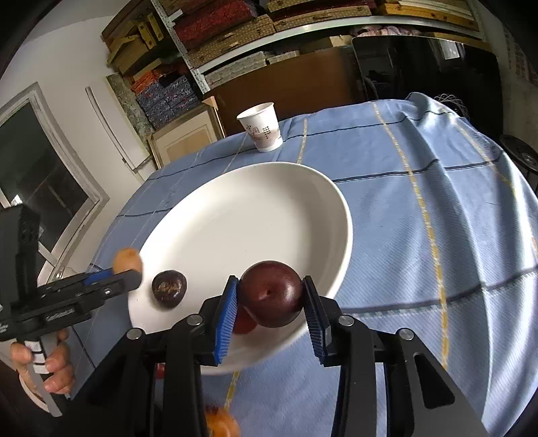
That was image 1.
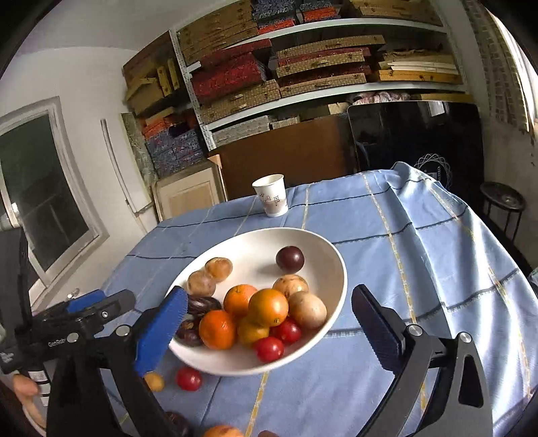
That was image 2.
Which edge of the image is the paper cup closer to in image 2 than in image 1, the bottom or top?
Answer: Bottom
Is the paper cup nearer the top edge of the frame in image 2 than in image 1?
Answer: No
